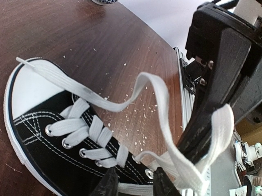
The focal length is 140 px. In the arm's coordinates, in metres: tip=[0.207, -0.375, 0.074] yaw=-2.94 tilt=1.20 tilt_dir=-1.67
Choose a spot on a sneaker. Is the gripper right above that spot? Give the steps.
Sneaker: pixel (37, 135)
Going straight down, the gripper lands at: (136, 173)
Error right in the image: about -0.075 m
Error up in the image: about 0.017 m
Image right, in the arm's axes = (cos(yaw), sin(yaw)) = (cos(-2.94), sin(-2.94)) = (-0.980, -0.200)
Image up, in the arm's axes = (-sin(yaw), cos(yaw)) = (0.200, -0.980)
Move = error right * image right + error up * image up = -0.075 * (-0.980, -0.200) + 0.017 * (0.200, -0.980) = (0.077, -0.002) m
Goal = tip + move = (0.207, -0.375) + (0.077, -0.002) = (0.284, -0.377) m
Distance to move = sqrt(0.077^2 + (-0.002)^2) = 0.077 m
Lined up (within 0.02 m)? 0.077 >= 0.02, so no
